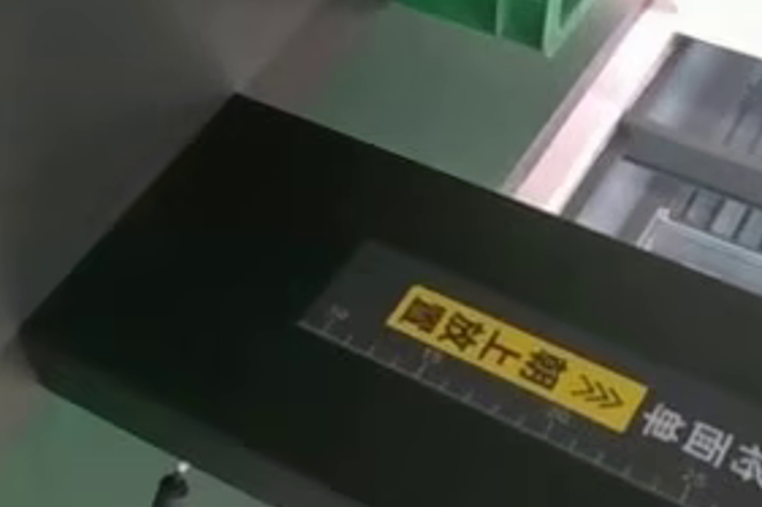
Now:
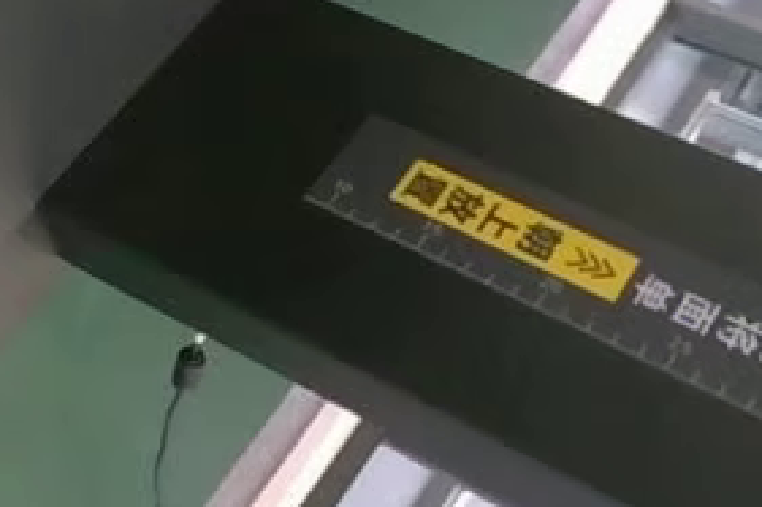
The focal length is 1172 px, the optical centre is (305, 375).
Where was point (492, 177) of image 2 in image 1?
[491, 303]
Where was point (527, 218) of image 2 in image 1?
[529, 345]
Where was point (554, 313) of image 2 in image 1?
[562, 444]
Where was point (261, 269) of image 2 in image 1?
[255, 398]
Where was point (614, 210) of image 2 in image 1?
[619, 337]
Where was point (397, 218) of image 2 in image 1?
[394, 345]
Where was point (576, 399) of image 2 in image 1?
out of view
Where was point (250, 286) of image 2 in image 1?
[244, 416]
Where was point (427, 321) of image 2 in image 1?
[430, 453]
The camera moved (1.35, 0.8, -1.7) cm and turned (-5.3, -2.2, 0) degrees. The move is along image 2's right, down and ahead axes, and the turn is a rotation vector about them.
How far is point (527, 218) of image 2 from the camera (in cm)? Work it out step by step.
In image 1: (529, 345)
Lens distortion: small
Without the rotation = (529, 345) rotated by (5.3, 2.2, 0) degrees = (578, 235)
Disparity in x = 578 − 527 = 51 px
Pixels from centre = 578 − 305 = 273 px
Depth = (focal length × move right − pixels from centre × move ahead) / disparity = (1172 × 1.35 − 273 × (-1.7)) / 51 = (1582.2 − (-464.1)) / 51 = 2046.3 / 51 = 40.1 cm
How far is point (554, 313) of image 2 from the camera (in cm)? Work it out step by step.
In image 1: (562, 444)
Lens distortion: small
Without the rotation = (562, 444) rotated by (5.3, 2.2, 0) degrees = (609, 336)
Disparity in x = 609 − 554 = 55 px
Pixels from centre = 609 − 305 = 304 px
Depth = (focal length × move right − pixels from centre × move ahead) / disparity = (1172 × 1.35 − 304 × (-1.7)) / 55 = (1582.2 − (-516.8)) / 55 = 2099 / 55 = 38.2 cm
